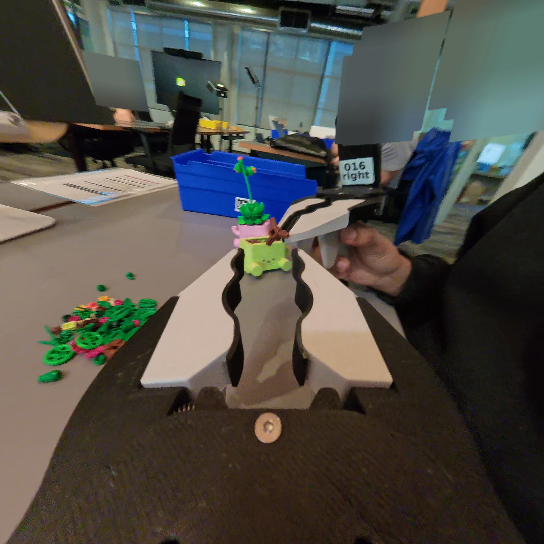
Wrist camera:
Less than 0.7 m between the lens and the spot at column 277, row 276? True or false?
True.

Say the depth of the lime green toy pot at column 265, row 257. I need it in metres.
Around 0.317 m.

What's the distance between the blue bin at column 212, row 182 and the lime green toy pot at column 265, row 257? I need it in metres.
Around 0.231 m.

